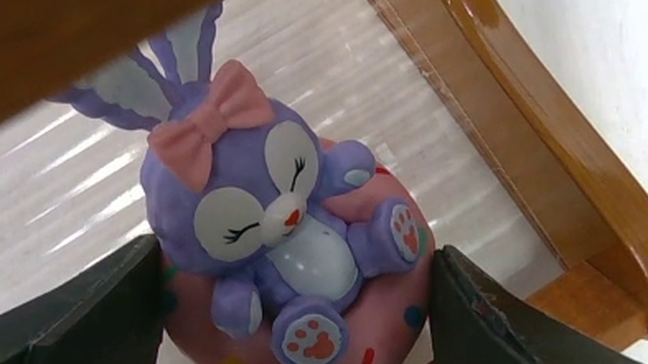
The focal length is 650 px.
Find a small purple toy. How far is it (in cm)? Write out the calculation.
Position in the image: (239, 177)
Endpoints: (165, 253), (320, 143)
Apparent span = sqrt((320 - 165)**2 + (253 - 143)**2) = 190 px
True span ~ 3.4 cm
Distance from the camera = focal length * true span / apparent span = 650 * 3.4 / 190 = 11.6 cm
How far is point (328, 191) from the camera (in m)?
0.13
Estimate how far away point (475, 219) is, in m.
0.17
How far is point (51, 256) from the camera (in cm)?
17.4
